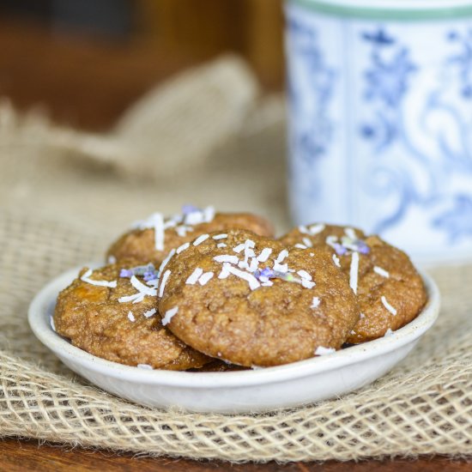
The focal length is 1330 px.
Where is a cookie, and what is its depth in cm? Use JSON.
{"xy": [256, 300], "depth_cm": 42.8}
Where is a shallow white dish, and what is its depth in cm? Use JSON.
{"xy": [234, 382], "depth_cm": 41.7}
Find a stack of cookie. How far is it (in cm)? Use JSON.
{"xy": [237, 293], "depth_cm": 43.1}
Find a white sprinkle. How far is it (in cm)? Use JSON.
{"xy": [354, 272], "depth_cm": 46.4}
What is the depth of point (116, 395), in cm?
45.1
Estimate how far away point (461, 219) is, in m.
0.591
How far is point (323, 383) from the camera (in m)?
0.432
